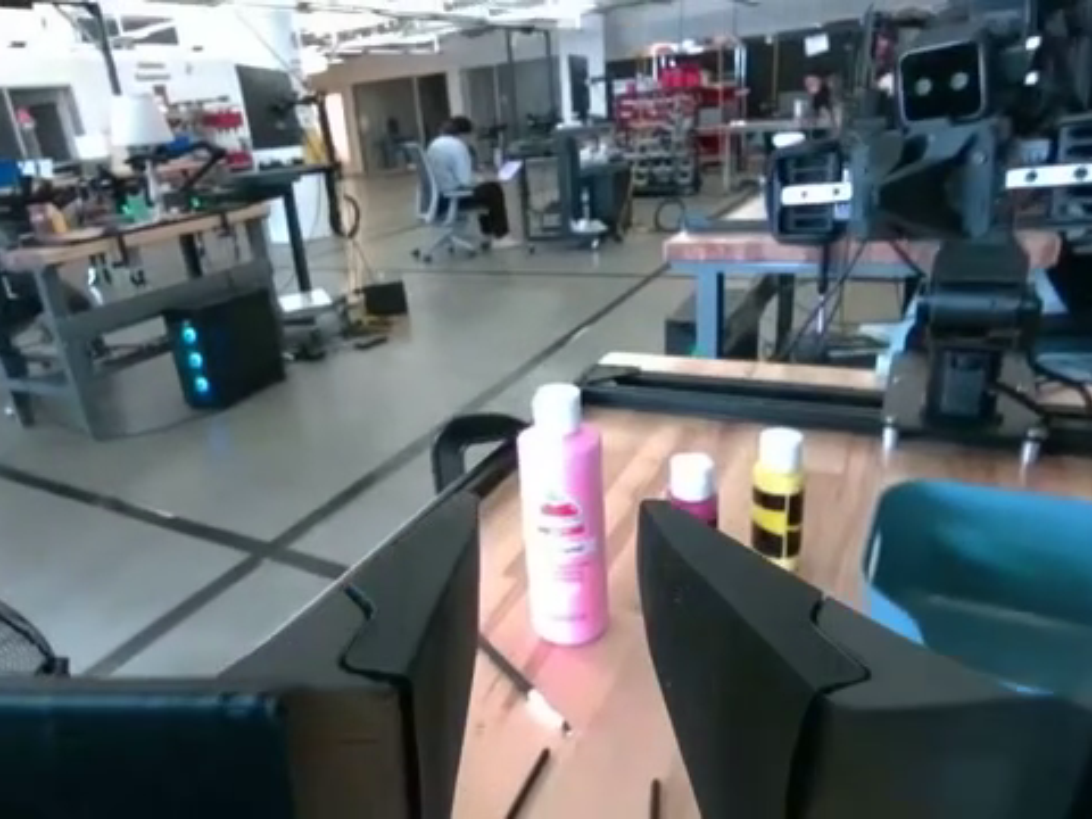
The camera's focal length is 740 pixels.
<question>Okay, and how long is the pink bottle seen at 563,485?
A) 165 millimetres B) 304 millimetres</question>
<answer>A) 165 millimetres</answer>
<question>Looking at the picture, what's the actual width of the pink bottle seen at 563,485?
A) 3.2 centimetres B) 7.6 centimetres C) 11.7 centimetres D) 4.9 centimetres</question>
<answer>D) 4.9 centimetres</answer>
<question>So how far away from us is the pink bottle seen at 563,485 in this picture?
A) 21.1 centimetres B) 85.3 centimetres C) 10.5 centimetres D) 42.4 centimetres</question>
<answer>D) 42.4 centimetres</answer>
